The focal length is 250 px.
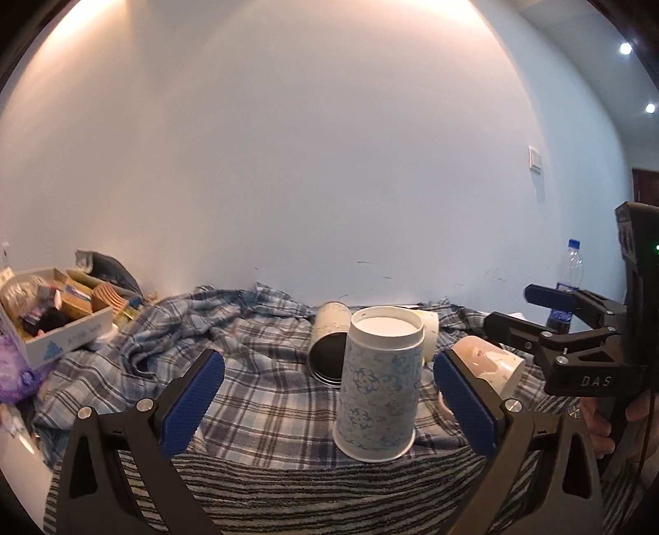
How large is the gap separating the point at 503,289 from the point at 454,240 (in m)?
0.31

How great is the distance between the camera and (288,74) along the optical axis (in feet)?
1.53

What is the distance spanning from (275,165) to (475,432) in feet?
1.90

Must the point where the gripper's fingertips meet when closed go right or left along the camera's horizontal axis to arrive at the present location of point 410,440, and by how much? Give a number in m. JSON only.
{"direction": "right", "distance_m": 0.082}

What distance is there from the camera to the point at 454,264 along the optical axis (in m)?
0.68

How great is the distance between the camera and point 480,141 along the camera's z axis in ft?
1.97

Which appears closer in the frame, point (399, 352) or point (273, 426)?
point (399, 352)

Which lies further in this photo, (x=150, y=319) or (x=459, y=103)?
(x=459, y=103)

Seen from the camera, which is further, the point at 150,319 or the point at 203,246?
the point at 203,246

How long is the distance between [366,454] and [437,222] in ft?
1.97

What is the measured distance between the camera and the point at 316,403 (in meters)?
0.28

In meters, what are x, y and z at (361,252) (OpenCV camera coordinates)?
(0.078, -0.061, 0.612)

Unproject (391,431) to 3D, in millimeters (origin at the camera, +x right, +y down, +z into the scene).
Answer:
(54, 132, 185)

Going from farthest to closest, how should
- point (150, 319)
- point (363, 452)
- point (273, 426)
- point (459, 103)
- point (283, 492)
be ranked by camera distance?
point (459, 103), point (150, 319), point (273, 426), point (363, 452), point (283, 492)

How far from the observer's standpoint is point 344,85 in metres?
0.50

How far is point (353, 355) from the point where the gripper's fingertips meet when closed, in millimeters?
64

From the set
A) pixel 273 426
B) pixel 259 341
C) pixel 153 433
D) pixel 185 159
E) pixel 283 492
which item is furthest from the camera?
pixel 185 159

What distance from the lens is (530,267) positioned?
75.5 cm

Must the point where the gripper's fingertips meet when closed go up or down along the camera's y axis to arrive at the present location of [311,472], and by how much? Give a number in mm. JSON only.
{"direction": "down", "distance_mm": 129}

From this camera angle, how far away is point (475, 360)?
24.7 cm

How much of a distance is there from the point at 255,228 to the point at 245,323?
22.3cm

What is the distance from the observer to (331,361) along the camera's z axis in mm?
326

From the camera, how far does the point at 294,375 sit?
0.993 ft

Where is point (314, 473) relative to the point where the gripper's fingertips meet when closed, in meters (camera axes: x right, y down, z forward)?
(-0.012, 0.129, 0.035)

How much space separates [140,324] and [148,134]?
0.48 m

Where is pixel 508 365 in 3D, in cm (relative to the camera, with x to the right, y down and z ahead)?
(20.0, 9.8, 21.9)

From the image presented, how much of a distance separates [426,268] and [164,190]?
27.69 inches
